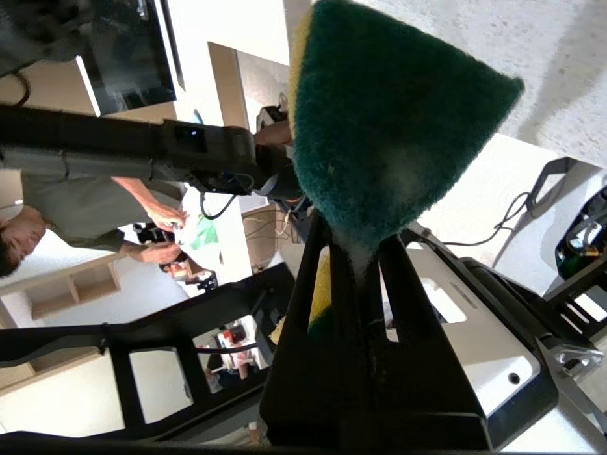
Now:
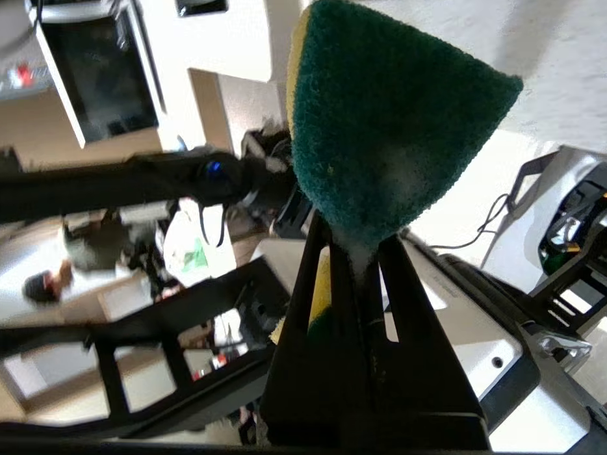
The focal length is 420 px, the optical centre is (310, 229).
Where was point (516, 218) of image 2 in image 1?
[535, 217]
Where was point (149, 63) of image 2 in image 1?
[167, 33]
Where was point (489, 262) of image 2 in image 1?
[503, 260]
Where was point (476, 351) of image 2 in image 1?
[493, 367]
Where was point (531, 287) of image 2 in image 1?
[544, 289]
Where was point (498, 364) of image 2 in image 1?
[514, 381]
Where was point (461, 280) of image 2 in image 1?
[477, 286]
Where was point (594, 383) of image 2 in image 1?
[598, 388]
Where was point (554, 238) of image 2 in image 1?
[573, 241]
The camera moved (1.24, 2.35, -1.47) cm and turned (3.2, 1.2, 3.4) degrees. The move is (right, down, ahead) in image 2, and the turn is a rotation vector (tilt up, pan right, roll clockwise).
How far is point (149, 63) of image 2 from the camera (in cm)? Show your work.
Same point in image 1: (167, 33)
Lens distortion: small
Without the rotation = (167, 33) rotated by (-3.2, -1.2, -3.4) degrees = (150, 68)
Parallax in y = 68 - 63 = 5 px, too small to triangulate
Estimated depth ≈ 133.1 cm
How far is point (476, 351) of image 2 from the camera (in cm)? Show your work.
Same point in image 1: (493, 367)
Lens distortion: small
Without the rotation = (493, 367) rotated by (-3.2, -1.2, -3.4) degrees = (495, 381)
Parallax in y = 381 - 351 = 30 px
Pixels from centre = 381 - 229 = 152 px
Depth = (focal length * move down - pixels from centre * move ahead) / parallax = (420 * 2.35 - 152 * (-1.47)) / 30 = (987 - (-223.44)) / 30 = 1210.44 / 30 = 40.3 cm
